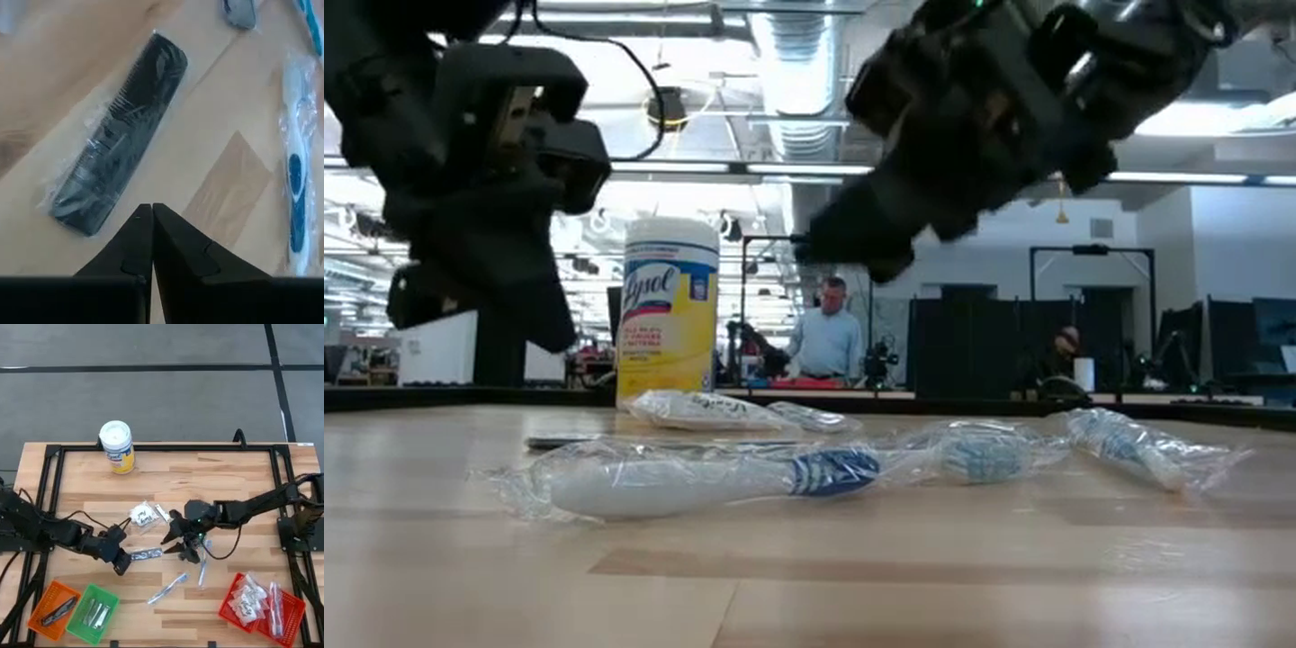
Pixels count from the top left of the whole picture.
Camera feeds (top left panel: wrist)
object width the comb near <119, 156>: 2.9 cm
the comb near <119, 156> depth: 15.6 cm
